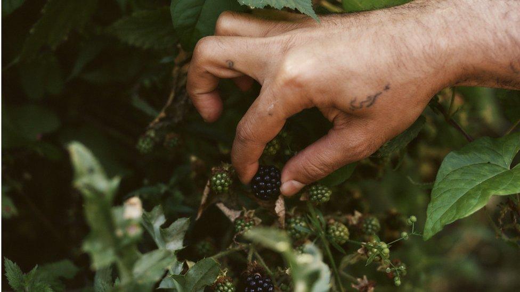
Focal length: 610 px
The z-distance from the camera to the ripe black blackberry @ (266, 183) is 36.4 cm.
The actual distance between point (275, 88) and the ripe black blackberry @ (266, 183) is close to 6.0 cm.
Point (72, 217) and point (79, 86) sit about 10.9 cm from each other.
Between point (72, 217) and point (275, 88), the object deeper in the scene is point (72, 217).
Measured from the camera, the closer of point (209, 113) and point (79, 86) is point (209, 113).
